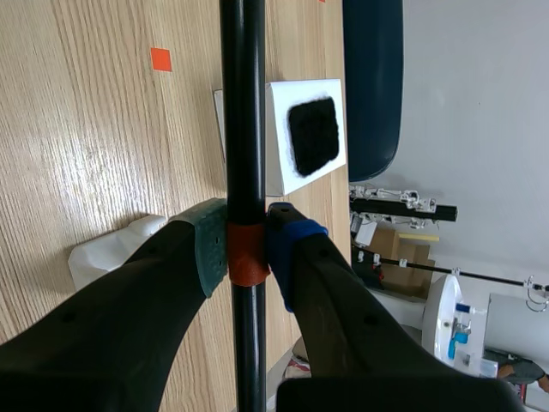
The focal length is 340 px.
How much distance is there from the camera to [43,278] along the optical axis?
0.243 meters

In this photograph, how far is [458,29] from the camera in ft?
4.307

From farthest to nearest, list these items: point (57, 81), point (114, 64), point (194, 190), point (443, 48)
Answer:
1. point (443, 48)
2. point (194, 190)
3. point (114, 64)
4. point (57, 81)

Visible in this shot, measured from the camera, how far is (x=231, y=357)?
43.0cm

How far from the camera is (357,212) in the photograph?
1.950 metres

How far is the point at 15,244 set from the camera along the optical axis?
227 mm

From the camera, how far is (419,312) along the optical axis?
220.3 centimetres

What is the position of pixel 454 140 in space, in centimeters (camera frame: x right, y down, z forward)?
(83.6, -30.5, 159.7)

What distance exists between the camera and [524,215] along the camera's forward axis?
1655 mm

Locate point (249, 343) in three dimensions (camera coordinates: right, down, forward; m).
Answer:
(-0.011, 0.051, 0.123)

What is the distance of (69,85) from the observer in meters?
0.246

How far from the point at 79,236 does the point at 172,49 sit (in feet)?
0.615

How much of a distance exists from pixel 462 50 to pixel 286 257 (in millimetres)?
1586

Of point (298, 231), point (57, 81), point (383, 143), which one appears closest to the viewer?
point (298, 231)

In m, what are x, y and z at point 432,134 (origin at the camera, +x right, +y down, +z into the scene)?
(0.747, -0.340, 1.631)

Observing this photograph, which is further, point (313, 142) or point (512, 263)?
point (512, 263)

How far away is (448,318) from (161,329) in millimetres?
2277

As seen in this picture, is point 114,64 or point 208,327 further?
point 208,327

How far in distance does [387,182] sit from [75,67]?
6.097 feet

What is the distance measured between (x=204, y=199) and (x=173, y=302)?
287mm

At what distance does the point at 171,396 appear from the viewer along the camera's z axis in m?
0.355

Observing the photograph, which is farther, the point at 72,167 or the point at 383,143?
the point at 383,143

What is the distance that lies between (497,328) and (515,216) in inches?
37.78
